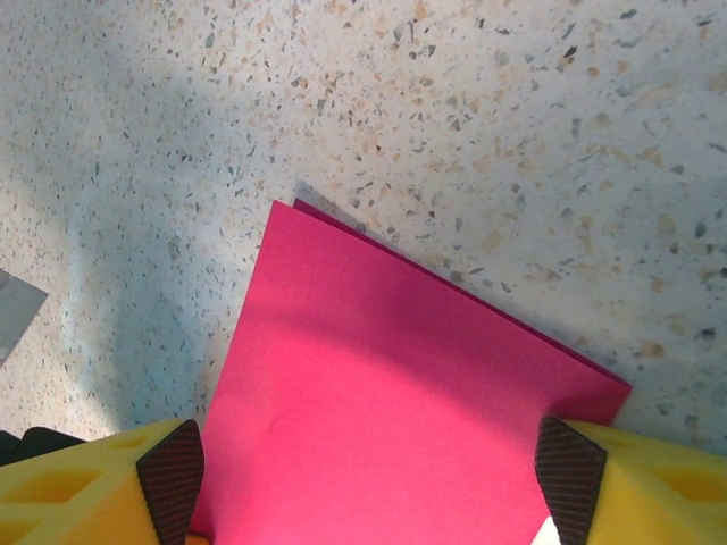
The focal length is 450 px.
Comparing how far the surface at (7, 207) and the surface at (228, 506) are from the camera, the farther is the surface at (7, 207).
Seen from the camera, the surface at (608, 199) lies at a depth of 8.5 cm.
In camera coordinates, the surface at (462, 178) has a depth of 10.1 cm.
